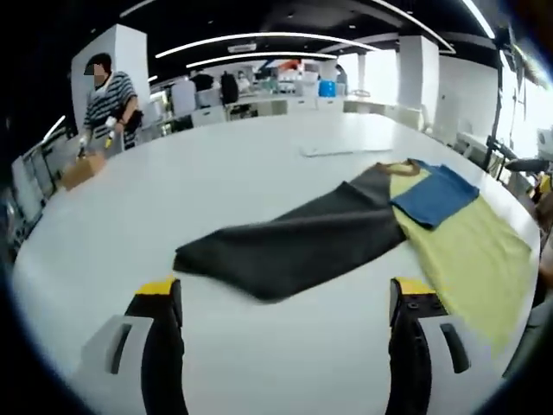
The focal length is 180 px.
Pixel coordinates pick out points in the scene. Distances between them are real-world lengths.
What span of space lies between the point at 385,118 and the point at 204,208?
110.5cm

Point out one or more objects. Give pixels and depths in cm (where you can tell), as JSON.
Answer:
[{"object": "blue sleeve", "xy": [435, 194], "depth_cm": 26.9}, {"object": "cardboard box", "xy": [79, 170]}, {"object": "white table", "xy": [217, 163], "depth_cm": 42.6}, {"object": "brown collar", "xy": [406, 165], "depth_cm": 37.0}]

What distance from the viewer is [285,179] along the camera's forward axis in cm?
34.1

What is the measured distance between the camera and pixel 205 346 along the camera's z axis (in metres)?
0.119

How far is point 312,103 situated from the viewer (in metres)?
2.053

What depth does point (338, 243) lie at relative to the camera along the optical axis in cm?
21.2

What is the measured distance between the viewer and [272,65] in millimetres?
4636

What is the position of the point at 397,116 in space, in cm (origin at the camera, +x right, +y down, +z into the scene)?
(189.1, -146.8, 236.8)

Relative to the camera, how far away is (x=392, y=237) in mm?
210

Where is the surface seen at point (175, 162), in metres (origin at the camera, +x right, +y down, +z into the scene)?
(-0.328, -0.128, 0.474)

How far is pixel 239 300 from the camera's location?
16.3 cm

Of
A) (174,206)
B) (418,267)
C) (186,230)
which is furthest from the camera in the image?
(174,206)

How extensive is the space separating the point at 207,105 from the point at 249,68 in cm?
406.6

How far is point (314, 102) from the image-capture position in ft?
6.728

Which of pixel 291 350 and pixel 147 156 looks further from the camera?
pixel 147 156

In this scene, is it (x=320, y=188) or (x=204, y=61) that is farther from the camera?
(x=204, y=61)

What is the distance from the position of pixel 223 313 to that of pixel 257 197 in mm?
191

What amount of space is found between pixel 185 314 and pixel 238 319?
60 mm
